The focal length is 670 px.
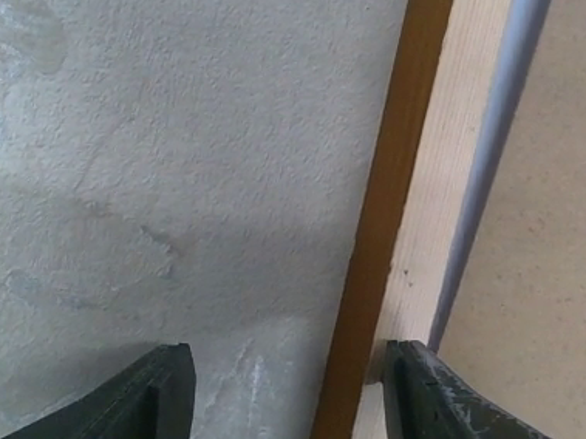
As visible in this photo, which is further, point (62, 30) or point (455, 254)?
point (455, 254)

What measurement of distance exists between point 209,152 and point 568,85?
98 mm

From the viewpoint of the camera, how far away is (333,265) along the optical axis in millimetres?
163

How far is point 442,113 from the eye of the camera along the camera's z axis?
145mm

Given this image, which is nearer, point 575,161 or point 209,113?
point 209,113

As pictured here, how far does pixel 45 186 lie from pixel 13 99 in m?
0.018

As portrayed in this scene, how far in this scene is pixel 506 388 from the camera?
0.185m

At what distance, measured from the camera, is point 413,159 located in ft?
0.479

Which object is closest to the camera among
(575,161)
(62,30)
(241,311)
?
(62,30)

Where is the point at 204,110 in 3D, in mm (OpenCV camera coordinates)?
(-19, -23, 145)

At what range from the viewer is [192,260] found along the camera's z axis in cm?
15.1

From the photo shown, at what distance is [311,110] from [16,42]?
0.062m

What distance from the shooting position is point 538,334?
0.610 ft

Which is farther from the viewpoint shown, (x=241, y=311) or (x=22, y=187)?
(x=241, y=311)

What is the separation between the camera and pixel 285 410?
0.167 metres

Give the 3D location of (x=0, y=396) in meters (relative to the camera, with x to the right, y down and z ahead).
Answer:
(-0.063, 0.038, 0.144)

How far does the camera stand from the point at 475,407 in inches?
3.97

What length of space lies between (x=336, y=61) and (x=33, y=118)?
6.6cm

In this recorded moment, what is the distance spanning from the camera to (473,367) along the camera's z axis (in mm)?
179

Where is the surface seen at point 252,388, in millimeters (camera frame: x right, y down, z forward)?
(-10, 42, 163)

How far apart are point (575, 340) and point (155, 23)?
145 mm

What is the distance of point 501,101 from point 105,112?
3.77 inches

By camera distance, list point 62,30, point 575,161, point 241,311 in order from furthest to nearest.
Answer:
point 575,161, point 241,311, point 62,30
